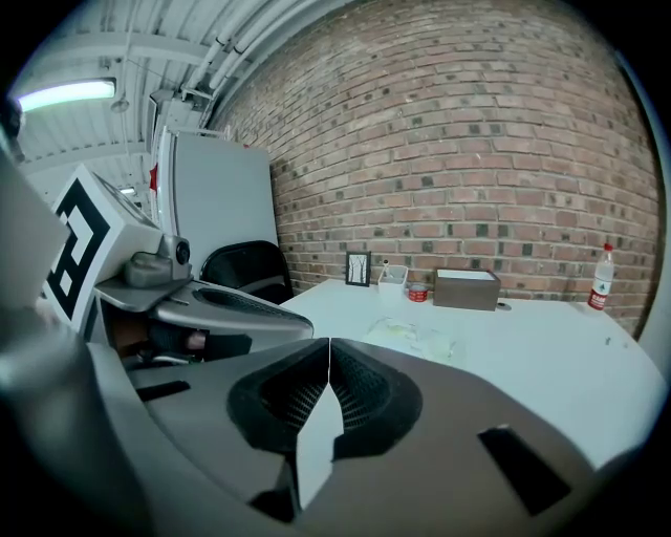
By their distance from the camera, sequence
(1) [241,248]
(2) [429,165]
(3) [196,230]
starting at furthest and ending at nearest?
(1) [241,248], (3) [196,230], (2) [429,165]

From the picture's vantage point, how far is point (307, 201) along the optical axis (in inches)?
30.48

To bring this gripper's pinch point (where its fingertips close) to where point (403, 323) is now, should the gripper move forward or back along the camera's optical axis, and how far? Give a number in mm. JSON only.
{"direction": "forward", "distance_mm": 190}

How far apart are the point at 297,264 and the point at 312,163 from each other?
1.856 ft

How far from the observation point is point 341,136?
1.923 feet

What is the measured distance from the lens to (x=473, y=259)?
17.31 inches

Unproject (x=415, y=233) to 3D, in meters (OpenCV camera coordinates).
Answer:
(0.301, -0.112, 0.536)

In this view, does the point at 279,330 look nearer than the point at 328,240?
Yes

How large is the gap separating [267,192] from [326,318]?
726 millimetres

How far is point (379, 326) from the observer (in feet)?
0.969

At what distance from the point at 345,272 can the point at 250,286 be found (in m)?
0.460

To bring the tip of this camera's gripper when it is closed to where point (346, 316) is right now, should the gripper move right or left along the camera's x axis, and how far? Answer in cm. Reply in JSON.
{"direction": "right", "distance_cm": 4.6}

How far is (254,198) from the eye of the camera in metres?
0.720

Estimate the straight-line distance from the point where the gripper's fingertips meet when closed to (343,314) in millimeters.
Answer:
387

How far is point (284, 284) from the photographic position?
2.859 ft

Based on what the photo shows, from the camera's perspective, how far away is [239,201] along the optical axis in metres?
0.655

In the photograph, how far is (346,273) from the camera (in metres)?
0.705

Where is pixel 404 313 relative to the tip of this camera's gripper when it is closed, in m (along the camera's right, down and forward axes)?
(0.216, 0.093, 0.328)

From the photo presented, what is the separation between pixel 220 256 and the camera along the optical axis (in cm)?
56.3

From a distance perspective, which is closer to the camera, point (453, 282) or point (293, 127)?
point (453, 282)

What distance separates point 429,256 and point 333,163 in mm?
562

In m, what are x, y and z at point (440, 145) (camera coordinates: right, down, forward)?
(0.366, -0.405, 0.402)

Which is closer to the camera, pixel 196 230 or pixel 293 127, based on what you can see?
pixel 196 230

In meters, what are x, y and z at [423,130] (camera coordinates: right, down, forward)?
(0.317, -0.473, 0.416)

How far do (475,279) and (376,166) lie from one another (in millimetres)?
519

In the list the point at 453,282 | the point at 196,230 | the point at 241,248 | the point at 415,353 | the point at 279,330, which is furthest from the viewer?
the point at 241,248

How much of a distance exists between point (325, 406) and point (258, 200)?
33.87 inches
